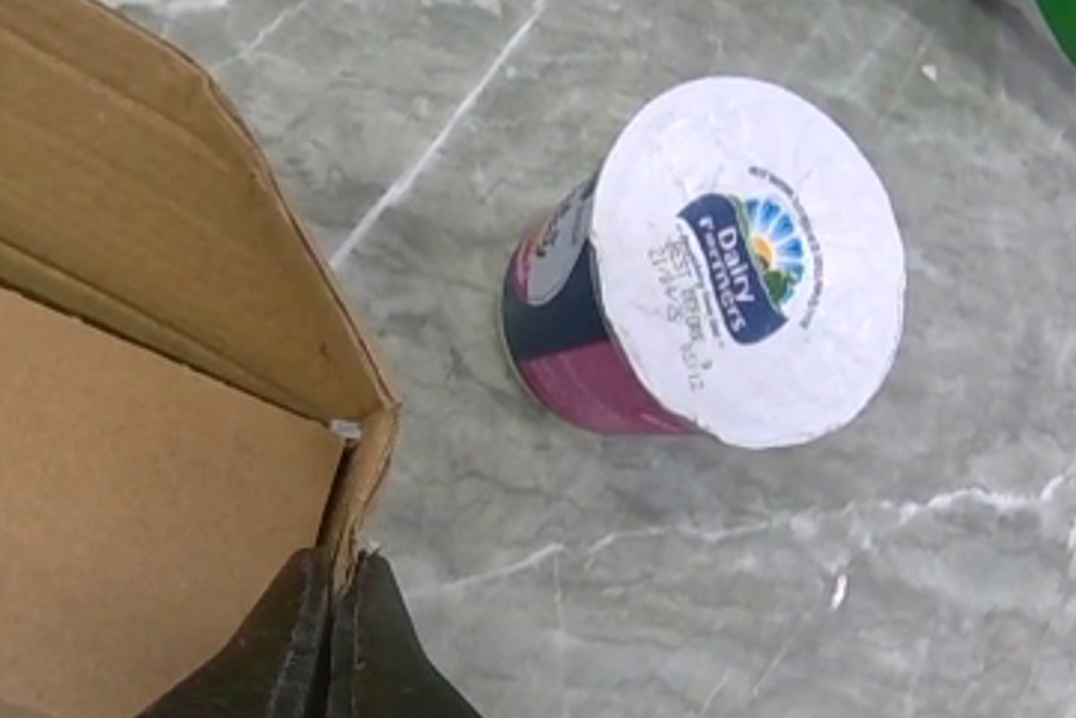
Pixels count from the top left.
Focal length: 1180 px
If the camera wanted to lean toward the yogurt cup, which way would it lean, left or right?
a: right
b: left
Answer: a: right
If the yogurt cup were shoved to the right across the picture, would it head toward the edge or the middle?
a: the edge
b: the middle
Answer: a: the edge
